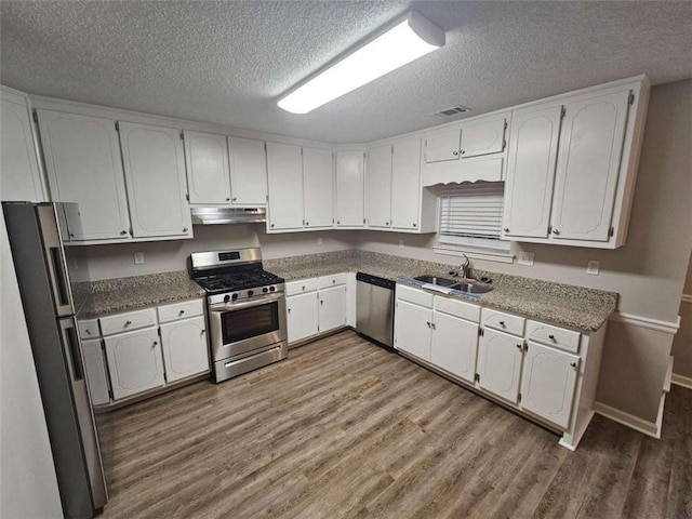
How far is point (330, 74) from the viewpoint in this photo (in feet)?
5.62

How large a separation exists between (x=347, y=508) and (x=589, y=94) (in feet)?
10.2

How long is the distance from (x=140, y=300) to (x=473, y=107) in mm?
3264

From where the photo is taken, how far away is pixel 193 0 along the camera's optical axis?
1.18m

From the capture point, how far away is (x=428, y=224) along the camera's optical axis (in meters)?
3.39

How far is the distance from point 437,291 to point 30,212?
2795 millimetres

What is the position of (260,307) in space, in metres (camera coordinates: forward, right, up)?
(3.06, -0.91, -0.51)

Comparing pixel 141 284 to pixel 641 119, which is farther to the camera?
pixel 141 284

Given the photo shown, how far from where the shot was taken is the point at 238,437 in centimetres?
219

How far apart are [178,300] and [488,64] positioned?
2.93m

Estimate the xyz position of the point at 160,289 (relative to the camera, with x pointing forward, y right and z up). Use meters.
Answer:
(2.81, -1.80, -0.29)

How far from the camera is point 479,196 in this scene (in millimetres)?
3072

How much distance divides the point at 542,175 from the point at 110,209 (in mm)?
3582

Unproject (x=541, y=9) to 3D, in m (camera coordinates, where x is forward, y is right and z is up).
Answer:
(1.23, 0.83, 1.07)

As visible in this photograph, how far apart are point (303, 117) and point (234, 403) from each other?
2659mm

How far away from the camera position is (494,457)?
200 centimetres

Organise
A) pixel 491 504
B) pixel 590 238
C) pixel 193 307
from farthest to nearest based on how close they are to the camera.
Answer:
pixel 193 307
pixel 590 238
pixel 491 504

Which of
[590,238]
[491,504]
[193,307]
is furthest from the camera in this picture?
[193,307]

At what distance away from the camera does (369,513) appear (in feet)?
5.38

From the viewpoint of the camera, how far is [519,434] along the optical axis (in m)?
2.20

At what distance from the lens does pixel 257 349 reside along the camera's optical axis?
3.06 m

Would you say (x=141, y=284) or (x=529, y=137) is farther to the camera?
(x=141, y=284)
